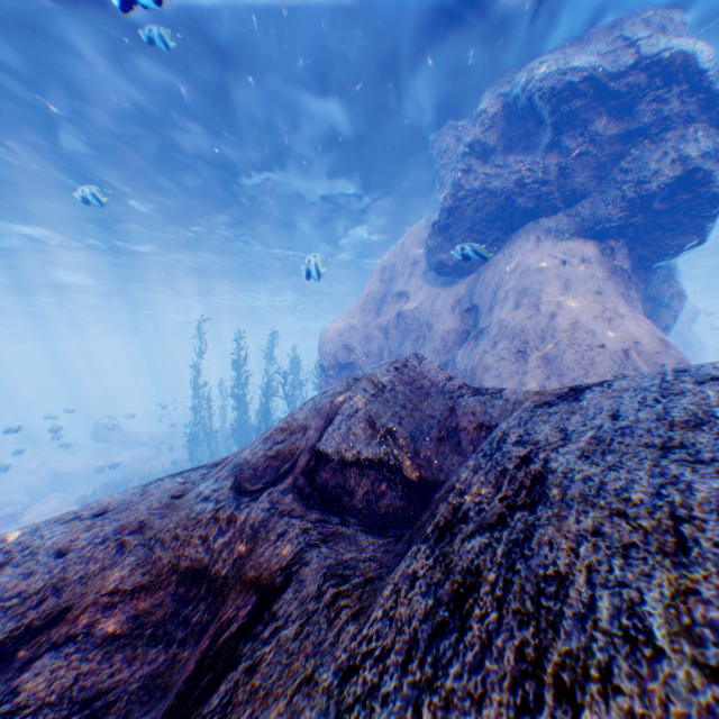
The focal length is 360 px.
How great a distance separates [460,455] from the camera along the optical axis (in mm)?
2701

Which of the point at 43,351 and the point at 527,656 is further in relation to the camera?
the point at 43,351

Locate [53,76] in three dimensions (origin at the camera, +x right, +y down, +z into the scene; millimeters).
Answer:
(-7152, -6601, 8398)

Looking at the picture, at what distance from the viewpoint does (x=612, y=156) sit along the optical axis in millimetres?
7051

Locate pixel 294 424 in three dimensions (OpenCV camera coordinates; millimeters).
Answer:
(-622, 622, 3463)

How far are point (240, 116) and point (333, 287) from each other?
61.5 feet

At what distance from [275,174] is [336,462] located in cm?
1268

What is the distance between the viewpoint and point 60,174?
12.2 meters

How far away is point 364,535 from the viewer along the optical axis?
85.0 inches

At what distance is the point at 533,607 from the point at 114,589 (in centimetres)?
238

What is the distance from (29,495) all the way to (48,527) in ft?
91.4

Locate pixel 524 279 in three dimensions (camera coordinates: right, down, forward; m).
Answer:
(3.44, -1.68, 7.51)

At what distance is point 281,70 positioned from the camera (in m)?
8.48

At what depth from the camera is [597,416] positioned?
1.75m

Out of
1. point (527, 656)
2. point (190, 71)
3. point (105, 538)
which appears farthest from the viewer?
point (190, 71)

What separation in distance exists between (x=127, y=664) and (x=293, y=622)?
1.18m

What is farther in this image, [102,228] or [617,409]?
[102,228]

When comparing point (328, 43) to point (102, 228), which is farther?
point (102, 228)

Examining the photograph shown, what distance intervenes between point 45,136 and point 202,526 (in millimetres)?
13516

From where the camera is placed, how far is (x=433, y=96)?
9461mm

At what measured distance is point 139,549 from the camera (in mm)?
2406

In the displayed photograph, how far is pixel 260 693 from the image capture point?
3.87 ft

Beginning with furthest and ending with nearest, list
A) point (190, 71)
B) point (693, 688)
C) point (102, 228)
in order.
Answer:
point (102, 228) → point (190, 71) → point (693, 688)
